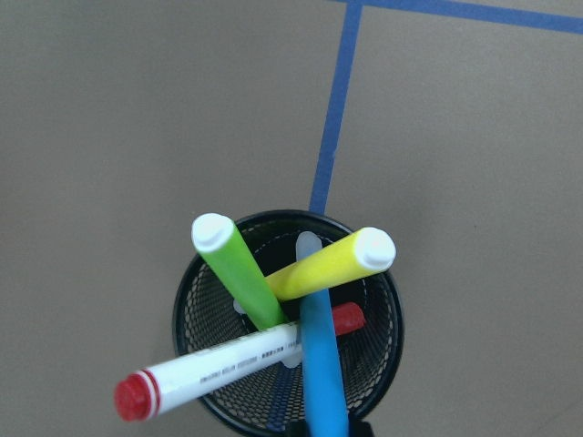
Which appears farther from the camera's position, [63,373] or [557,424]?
[63,373]

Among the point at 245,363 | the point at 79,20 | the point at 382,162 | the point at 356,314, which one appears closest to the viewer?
the point at 245,363

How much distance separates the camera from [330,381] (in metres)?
0.17

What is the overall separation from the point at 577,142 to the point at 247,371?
23.1cm

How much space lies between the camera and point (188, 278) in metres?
0.17

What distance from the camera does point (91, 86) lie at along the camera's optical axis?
277 mm

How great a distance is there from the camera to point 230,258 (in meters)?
0.15

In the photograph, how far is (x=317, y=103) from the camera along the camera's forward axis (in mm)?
264

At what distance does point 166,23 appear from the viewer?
10.85 inches

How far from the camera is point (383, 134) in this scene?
25.9 centimetres

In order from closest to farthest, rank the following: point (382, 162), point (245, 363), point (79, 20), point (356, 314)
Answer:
1. point (245, 363)
2. point (356, 314)
3. point (382, 162)
4. point (79, 20)

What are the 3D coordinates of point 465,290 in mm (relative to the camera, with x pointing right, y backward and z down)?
(103, -249, 44)

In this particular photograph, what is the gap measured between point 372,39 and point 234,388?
21.7cm

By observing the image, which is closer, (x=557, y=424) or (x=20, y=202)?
(x=557, y=424)

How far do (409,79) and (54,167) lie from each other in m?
0.23

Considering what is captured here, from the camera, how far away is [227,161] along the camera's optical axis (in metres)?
0.27

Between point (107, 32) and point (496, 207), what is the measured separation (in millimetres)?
273

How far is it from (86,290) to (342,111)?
0.650ft

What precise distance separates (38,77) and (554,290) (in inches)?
13.88

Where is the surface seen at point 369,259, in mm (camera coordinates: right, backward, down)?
(26, -143, 15)

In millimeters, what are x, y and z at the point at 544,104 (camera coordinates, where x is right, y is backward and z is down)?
(152, -253, -68)

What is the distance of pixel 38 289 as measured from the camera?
27.1 centimetres
